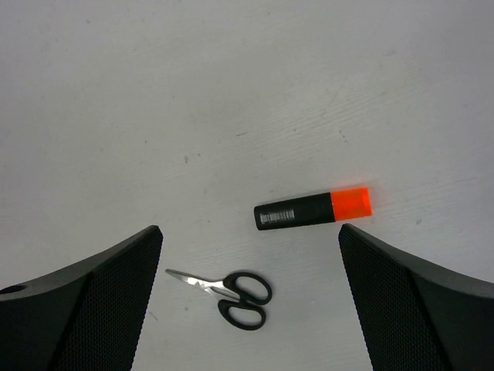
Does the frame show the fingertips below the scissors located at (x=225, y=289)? No.
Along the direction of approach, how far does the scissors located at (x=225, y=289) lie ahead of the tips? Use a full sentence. The fingertips would draw level with the scissors located at (x=225, y=289) after a forward move of 4.0cm.
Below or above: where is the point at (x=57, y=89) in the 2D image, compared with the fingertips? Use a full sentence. The point at (x=57, y=89) appears above the fingertips in the 2D image.
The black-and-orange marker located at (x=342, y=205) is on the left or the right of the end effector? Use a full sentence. To line up with the black-and-orange marker located at (x=342, y=205), the gripper must shift right.
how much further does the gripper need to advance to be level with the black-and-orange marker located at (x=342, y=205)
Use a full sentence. The approach-axis offset between the TCP and the black-and-orange marker located at (x=342, y=205) is 7.9cm.
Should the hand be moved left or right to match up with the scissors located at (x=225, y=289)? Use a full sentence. From the hand's current position, the scissors located at (x=225, y=289) are to the left.
